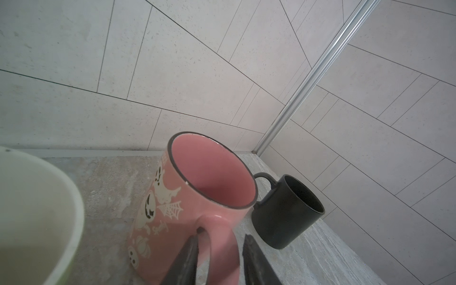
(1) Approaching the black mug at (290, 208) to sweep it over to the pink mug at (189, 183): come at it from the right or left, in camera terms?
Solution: right
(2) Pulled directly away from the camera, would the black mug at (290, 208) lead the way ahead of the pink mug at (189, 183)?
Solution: yes
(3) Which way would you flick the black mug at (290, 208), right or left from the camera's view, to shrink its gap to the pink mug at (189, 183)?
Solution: left
